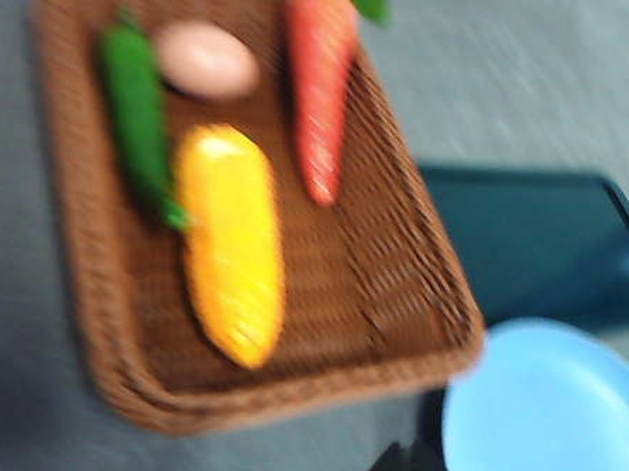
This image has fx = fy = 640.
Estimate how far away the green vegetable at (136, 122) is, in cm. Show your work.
Actual size: about 2.8 cm
Opposite edges: (112, 127), (164, 118)
Apparent size = sqrt((164 - 112)^2 + (127 - 118)^2) = 53 px
Distance = focal length * actual size / apparent size = 640 * 2.8 / 53 = 33.8 cm
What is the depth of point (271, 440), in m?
0.338
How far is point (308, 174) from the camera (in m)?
0.410
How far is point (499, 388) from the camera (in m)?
0.424
